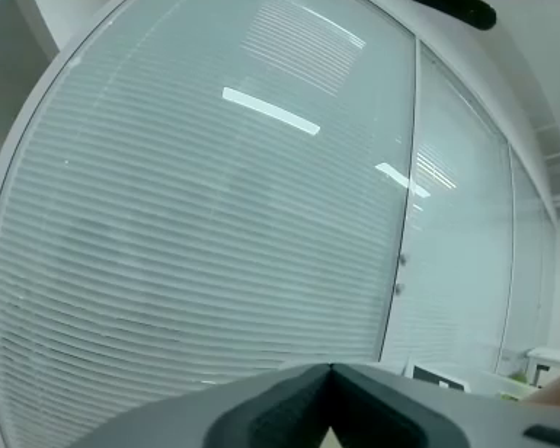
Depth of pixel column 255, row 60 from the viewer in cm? 50.1 cm.
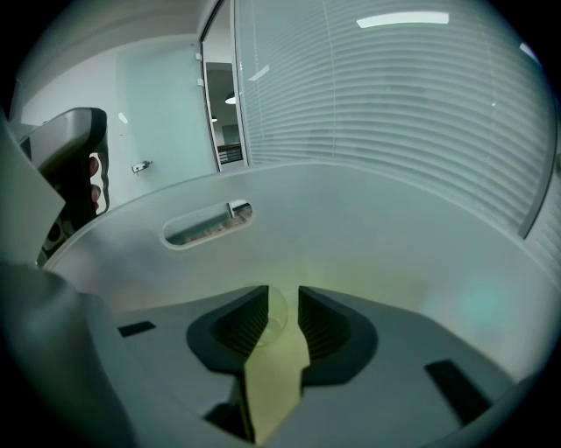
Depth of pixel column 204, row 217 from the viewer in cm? 139.7 cm.
